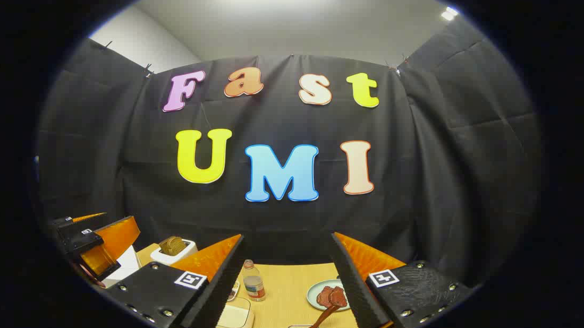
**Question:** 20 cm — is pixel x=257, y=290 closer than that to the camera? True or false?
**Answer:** False.

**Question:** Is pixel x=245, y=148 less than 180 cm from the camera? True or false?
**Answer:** True.

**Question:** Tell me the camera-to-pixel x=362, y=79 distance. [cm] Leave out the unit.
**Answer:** 97.5

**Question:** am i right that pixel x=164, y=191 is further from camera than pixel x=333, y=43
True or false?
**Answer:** False.

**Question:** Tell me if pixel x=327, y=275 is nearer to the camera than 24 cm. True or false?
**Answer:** False.

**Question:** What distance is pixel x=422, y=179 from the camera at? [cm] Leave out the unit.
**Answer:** 76.9

